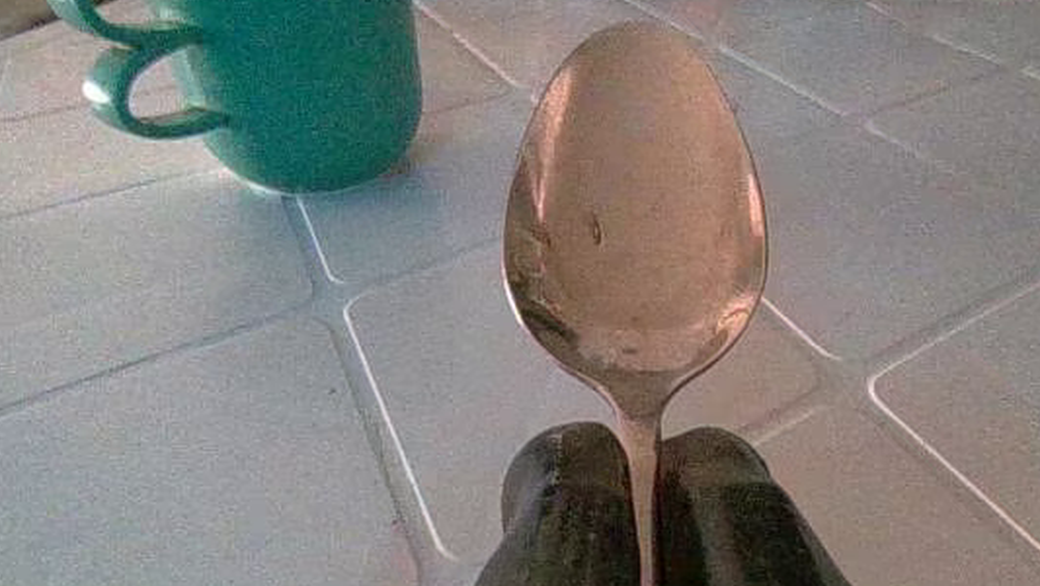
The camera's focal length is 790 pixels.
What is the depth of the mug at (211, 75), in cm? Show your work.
True size ≈ 9.3 cm
Opposite edges: (86, 75), (418, 75)
Size in the image = 418 − 86 = 332 px
Depth = focal length × true size / size in the image = 790 × 9.3 / 332 = 22.1 cm
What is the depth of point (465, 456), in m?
0.156
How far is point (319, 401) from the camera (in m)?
0.170
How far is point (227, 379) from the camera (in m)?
0.177
